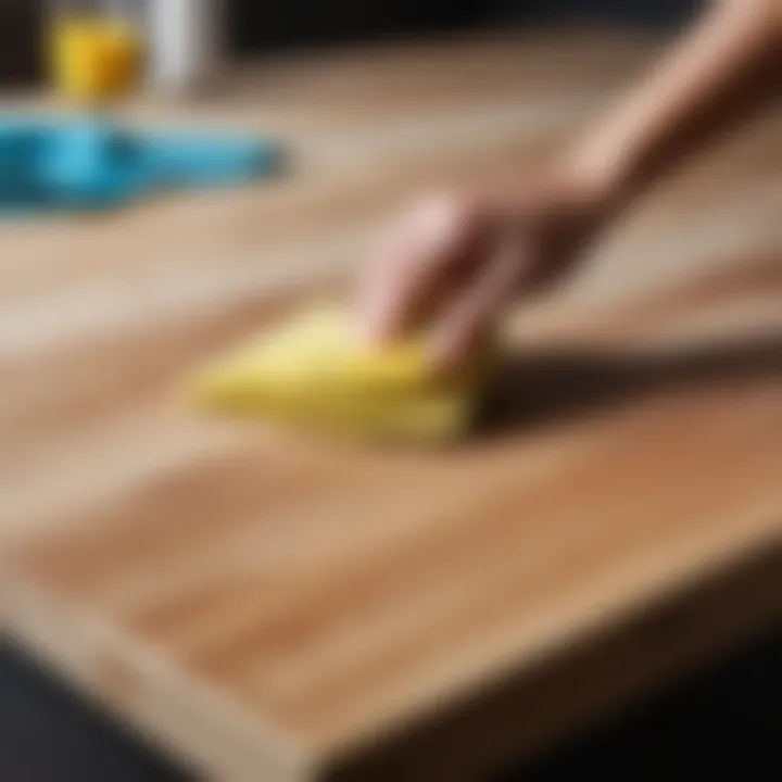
I want to know how far the yellow sponge at (340,382) is from the camera. 116.5 centimetres
